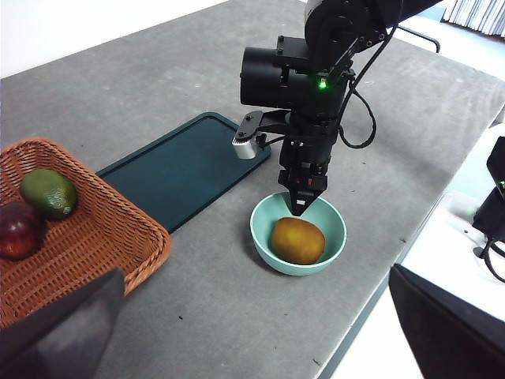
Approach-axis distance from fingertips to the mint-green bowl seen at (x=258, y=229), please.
31.8 cm or so.

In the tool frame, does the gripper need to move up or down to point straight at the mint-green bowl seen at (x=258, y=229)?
Move the gripper down.

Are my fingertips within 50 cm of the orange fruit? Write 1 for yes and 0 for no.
1

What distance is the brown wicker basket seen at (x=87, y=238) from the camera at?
Looks like 46.5 cm.

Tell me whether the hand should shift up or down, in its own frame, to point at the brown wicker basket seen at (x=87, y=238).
The gripper should go down.

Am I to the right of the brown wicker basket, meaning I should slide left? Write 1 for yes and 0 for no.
1

